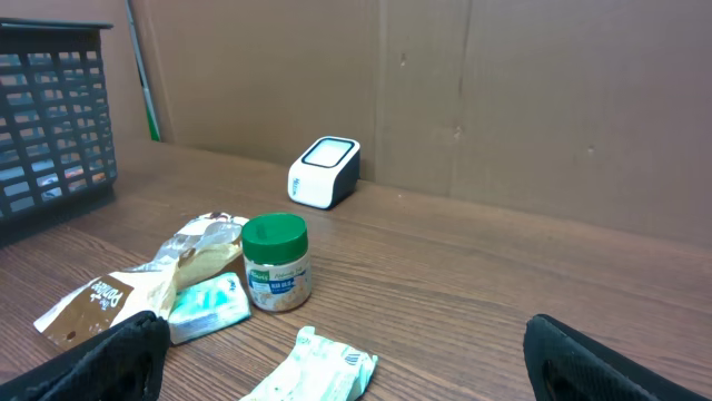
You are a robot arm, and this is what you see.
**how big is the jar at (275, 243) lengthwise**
9.8 centimeters

